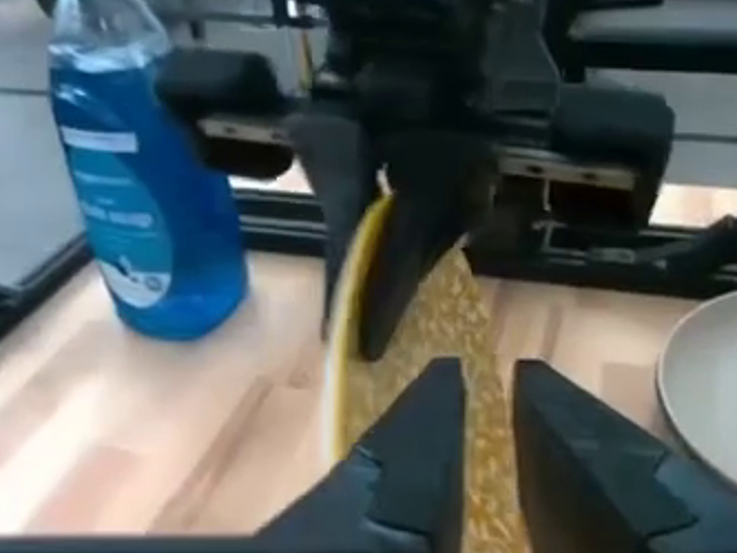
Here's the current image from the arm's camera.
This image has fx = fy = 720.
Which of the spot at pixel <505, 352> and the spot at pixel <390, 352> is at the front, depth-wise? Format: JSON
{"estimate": "spot at pixel <390, 352>"}
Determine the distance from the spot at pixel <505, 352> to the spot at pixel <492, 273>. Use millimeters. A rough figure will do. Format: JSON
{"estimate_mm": 91}
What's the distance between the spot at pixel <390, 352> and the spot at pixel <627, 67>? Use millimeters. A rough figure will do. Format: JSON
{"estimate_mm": 748}
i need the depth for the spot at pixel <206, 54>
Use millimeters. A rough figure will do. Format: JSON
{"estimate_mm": 274}
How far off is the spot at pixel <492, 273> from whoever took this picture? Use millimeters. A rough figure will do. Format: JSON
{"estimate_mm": 570}
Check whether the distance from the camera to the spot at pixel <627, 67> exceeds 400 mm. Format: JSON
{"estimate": true}
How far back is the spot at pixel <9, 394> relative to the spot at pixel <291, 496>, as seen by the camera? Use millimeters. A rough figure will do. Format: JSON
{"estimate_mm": 99}
